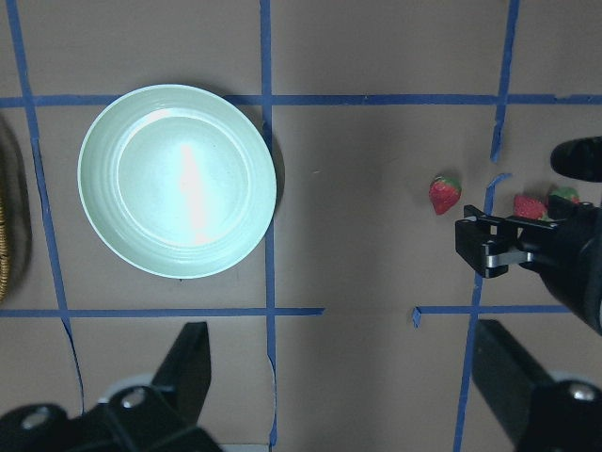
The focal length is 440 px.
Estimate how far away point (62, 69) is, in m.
0.431
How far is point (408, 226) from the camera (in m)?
0.483
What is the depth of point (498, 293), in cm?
51.0
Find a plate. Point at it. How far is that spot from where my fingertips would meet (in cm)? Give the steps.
Where the fingertips would meet: pixel (340, 331), depth ≈ 15.9 cm
Plate: pixel (176, 178), depth ≈ 45.8 cm
Forward = object depth − fingertip depth = 45.8 − 15.9 = 29.9 cm
Right of the fingertips ≈ -14.9 cm
Down from the fingertips ≈ -8.6 cm
Distance = √(forward² + right² + down²) = √(29.9² + (-14.9)² + (-8.6)²) = 34.5 cm
